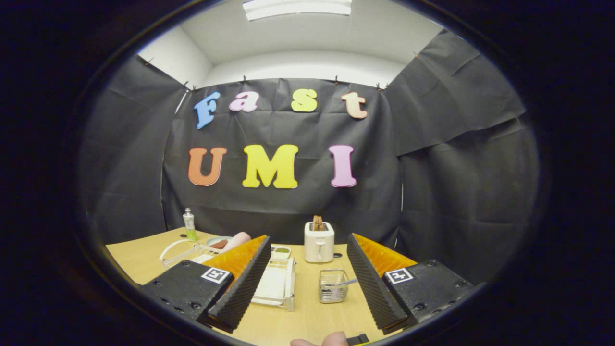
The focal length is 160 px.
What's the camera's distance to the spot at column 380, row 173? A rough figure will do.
approximately 96 cm

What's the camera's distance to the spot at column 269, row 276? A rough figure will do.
approximately 40 cm

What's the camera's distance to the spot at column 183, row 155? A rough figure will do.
approximately 84 cm

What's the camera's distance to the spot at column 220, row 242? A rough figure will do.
approximately 63 cm

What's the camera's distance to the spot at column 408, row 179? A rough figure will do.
approximately 87 cm

